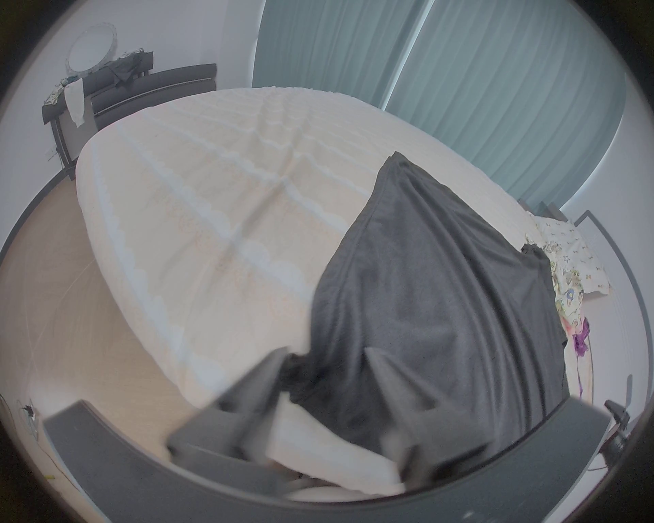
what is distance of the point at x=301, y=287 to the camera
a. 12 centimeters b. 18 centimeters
a.
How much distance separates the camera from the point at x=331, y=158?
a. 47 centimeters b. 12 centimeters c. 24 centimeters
c.
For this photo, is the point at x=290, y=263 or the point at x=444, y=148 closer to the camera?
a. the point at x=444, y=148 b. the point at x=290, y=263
b.
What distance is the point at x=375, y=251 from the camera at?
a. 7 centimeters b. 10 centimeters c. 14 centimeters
c.
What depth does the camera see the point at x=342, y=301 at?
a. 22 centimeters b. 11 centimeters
b.
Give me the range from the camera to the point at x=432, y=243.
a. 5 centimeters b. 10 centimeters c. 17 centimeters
c.
